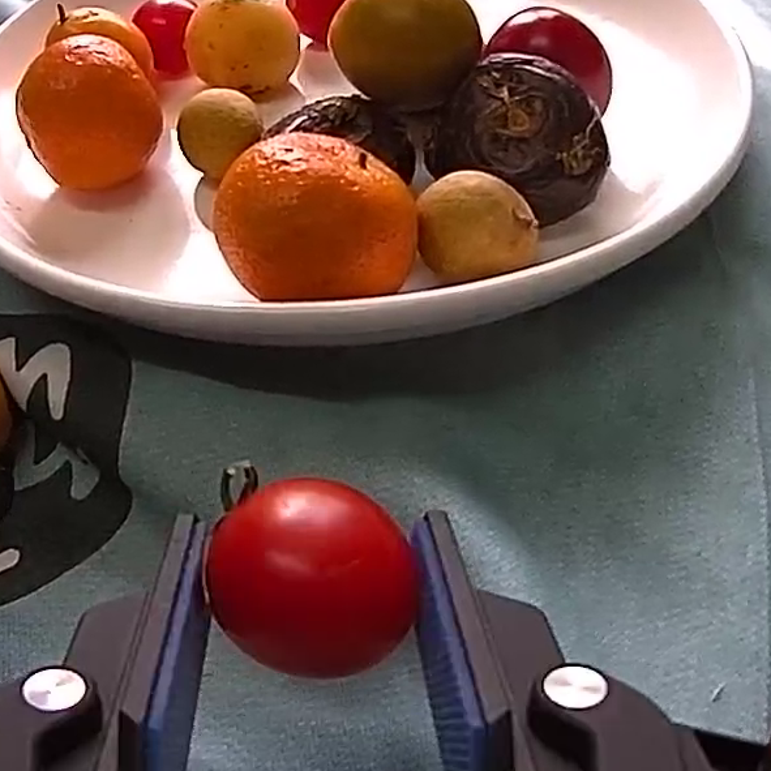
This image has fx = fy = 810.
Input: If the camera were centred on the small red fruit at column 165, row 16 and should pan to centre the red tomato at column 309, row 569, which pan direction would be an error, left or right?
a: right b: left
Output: b: left
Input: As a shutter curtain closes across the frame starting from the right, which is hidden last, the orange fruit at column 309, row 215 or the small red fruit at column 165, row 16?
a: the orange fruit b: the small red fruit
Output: b: the small red fruit
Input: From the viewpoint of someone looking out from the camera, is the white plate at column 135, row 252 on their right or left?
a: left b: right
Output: a: left
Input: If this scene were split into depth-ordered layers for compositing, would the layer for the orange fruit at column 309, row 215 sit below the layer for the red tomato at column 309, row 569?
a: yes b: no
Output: a: yes
